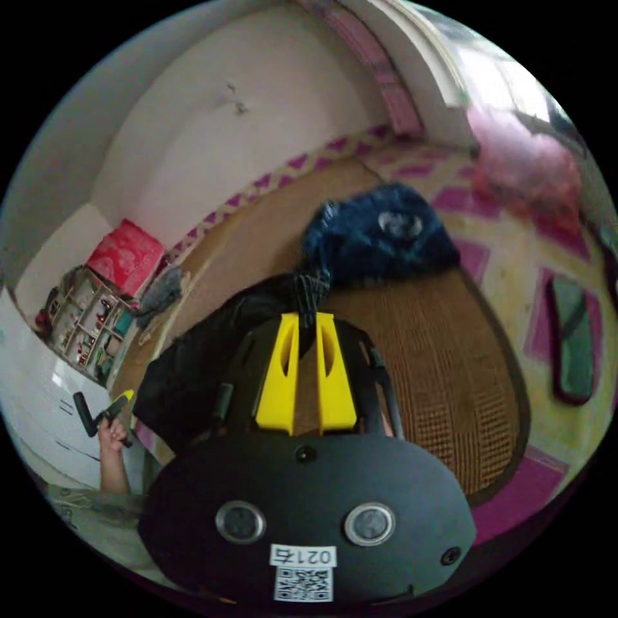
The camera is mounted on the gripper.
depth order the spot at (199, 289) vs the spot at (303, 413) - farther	The spot at (199, 289)
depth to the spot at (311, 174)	1.32 m
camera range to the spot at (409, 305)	0.26 m
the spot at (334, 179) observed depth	0.90 m
